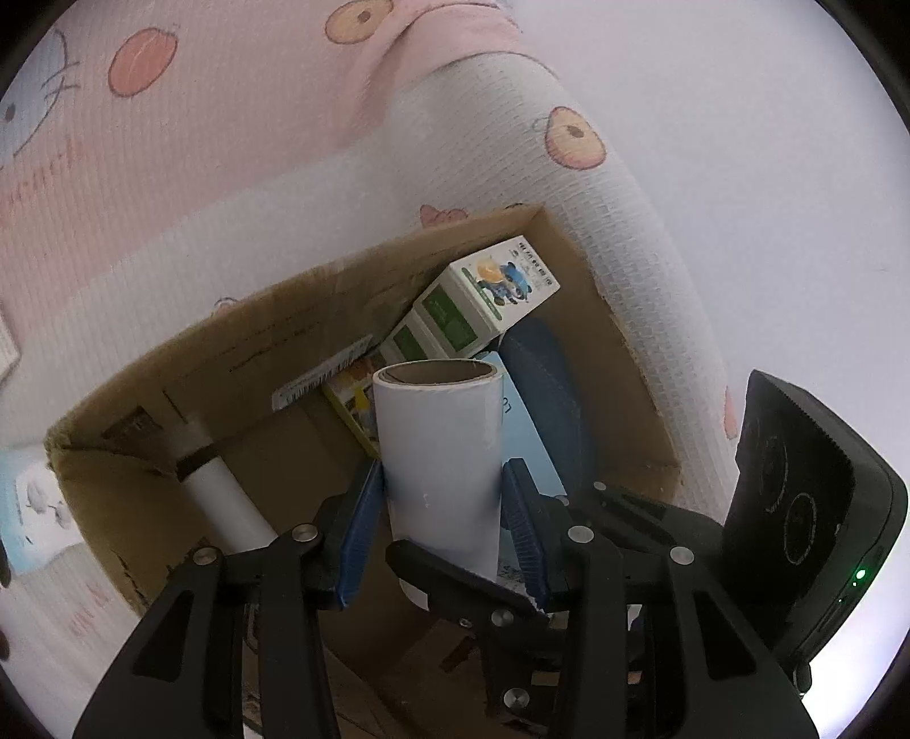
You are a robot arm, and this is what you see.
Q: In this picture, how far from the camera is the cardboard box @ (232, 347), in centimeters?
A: 11.2
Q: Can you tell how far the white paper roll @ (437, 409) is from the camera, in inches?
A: 3.8
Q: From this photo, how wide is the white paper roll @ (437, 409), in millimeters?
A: 38
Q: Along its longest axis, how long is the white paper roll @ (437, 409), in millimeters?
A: 70
